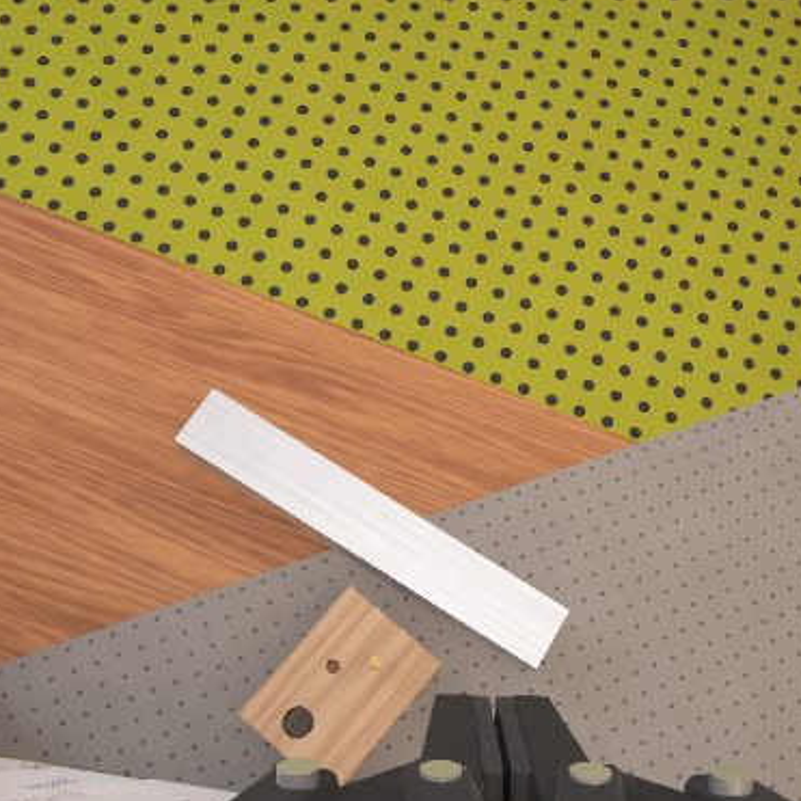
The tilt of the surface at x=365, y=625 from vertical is 90 deg.
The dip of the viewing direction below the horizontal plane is 69 deg.
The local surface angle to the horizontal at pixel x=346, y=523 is 0 deg.
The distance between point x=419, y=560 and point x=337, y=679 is 0.057 metres.
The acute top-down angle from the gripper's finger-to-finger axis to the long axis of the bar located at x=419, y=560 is 31 deg.
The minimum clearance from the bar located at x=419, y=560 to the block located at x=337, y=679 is 0.012 metres.
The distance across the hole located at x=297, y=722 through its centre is 0.012 metres.
